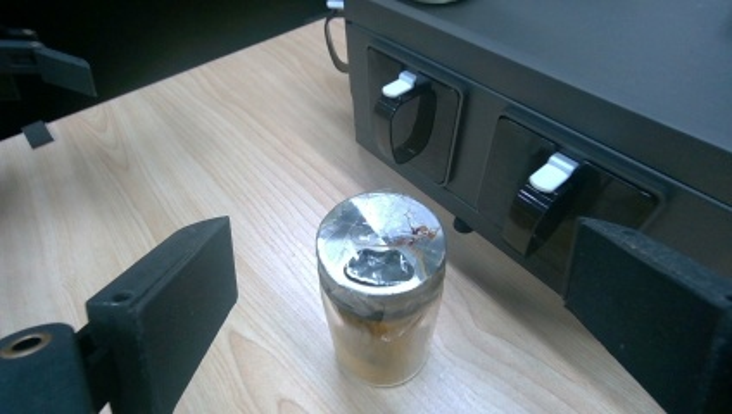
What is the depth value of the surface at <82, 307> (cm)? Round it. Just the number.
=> 27
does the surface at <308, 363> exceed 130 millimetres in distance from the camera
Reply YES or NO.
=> YES
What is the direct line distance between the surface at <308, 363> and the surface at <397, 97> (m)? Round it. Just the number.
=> 0.18
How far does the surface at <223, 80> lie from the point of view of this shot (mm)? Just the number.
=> 473
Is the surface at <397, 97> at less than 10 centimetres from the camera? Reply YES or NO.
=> NO
